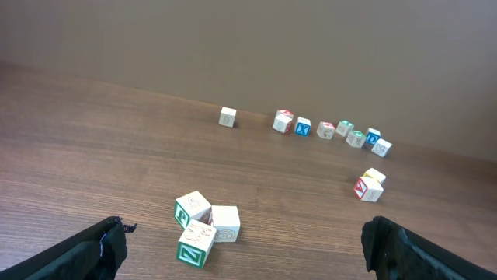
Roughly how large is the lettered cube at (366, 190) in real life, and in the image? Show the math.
Actual span ≈ 4.0 cm
Endpoints: (361, 199), (374, 180)
Span in pixels = √((374 - 361)² + (199 - 180)²) = 23 px
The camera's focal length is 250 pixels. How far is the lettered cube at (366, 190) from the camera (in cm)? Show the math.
Depth = focal length × actual span / span in pixels = 250 × 4.0 / 23 = 43.5 cm
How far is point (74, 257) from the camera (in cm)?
6.9
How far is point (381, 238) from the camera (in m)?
0.09
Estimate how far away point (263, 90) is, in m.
0.61
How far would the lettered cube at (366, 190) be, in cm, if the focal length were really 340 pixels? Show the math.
Depth = focal length × actual span / span in pixels = 340 × 4.0 / 23 = 59.1 cm
